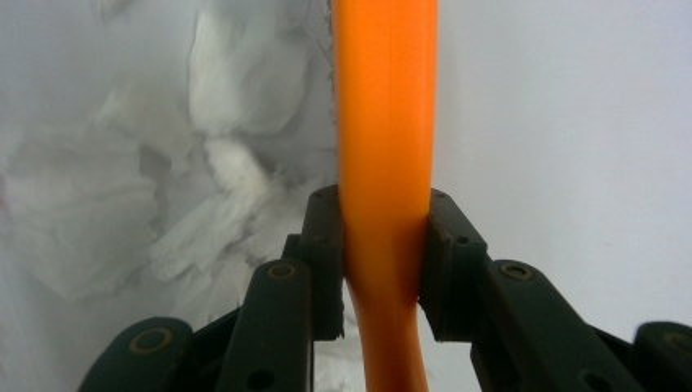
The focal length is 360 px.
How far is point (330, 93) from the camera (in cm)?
15.9
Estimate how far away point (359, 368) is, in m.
0.174
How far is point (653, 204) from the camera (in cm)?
22.1
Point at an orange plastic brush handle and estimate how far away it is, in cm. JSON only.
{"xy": [385, 28], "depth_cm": 7.4}
